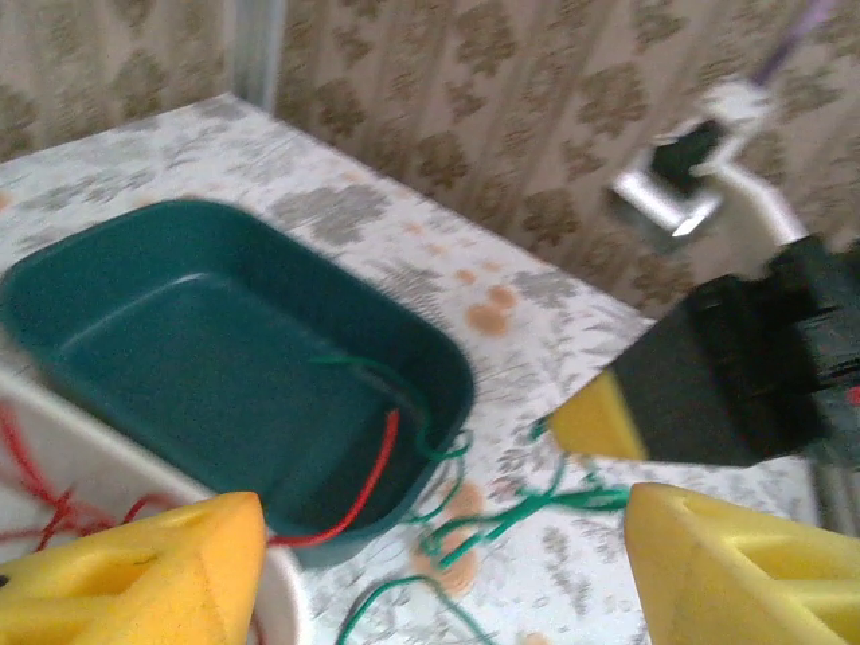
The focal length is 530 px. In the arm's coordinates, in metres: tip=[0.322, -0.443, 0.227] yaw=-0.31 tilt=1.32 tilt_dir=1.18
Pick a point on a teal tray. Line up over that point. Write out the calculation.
Teal tray: at (180, 319)
Going straight down, the gripper lands: below the picture
Error right in the picture ≈ -0.128 m
Error up in the picture ≈ 0.223 m
Picture right, in the arm's axes = (cos(yaw), sin(yaw)) = (cos(-0.31), sin(-0.31)) = (0.952, -0.305)
Picture up, in the arm's axes = (-sin(yaw), cos(yaw)) = (0.305, 0.952)
Move = error right * picture right + error up * picture up = -0.128 * (0.952, -0.305) + 0.223 * (0.305, 0.952) = (-0.054, 0.251) m
Goal = tip + move = (0.322, -0.443) + (-0.054, 0.251) = (0.268, -0.192) m
Length of the move = sqrt((-0.054)^2 + 0.251^2) = 0.257 m
Already lined up (within 0.02 m)? 0.257 >= 0.02, so no
